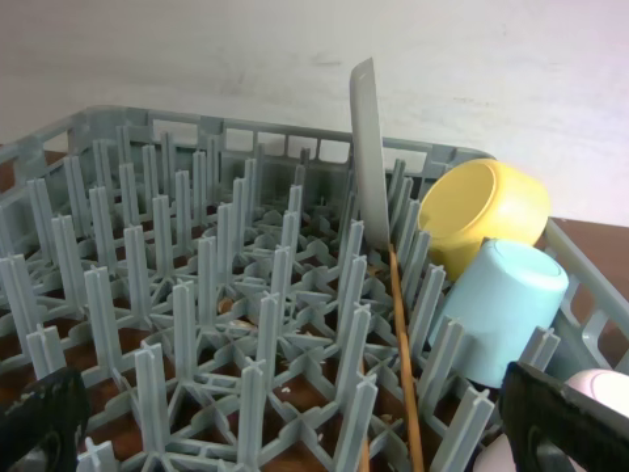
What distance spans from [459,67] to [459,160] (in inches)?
4.87

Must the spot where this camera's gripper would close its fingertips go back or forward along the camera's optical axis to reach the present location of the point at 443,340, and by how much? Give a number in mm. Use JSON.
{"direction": "forward", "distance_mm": 158}

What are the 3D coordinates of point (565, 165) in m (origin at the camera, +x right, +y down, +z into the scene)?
(0.341, -0.095, 0.588)

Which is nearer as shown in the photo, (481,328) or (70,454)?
(70,454)

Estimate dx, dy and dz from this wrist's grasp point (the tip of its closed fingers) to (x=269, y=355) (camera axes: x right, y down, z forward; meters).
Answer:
(-0.025, 0.043, 0.179)

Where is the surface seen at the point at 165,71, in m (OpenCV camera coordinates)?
(-0.204, -0.225, 0.574)

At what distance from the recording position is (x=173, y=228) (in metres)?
0.45

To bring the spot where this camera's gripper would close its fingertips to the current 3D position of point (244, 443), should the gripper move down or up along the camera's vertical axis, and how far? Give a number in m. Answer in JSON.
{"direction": "down", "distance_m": 0.076}

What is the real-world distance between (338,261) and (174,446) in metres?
0.24

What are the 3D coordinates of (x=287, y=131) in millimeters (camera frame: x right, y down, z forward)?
(-34, -129, 527)

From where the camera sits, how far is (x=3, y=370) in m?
0.27

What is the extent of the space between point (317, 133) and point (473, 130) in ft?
0.71

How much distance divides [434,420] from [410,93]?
0.42 meters

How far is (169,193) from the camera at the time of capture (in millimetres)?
513

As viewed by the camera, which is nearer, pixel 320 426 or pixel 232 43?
pixel 320 426

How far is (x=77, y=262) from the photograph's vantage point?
0.32 metres

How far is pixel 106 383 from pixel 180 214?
174 mm

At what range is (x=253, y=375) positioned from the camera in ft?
0.66

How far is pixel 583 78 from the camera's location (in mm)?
534

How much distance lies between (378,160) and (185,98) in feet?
1.19

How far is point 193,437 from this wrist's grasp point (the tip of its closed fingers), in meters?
0.19

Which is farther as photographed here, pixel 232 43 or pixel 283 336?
pixel 232 43

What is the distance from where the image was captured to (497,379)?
0.30 metres

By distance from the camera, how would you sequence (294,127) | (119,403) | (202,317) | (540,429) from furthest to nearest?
1. (294,127)
2. (202,317)
3. (119,403)
4. (540,429)

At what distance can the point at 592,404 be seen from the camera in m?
0.07

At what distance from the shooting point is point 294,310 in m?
0.36

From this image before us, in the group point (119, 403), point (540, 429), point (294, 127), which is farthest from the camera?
point (294, 127)
